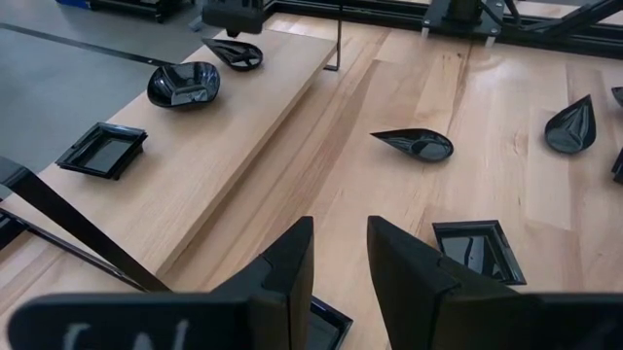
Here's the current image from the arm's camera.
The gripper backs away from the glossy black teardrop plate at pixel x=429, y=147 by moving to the left.
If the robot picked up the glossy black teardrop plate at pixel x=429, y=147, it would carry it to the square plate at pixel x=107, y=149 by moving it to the left in the frame.
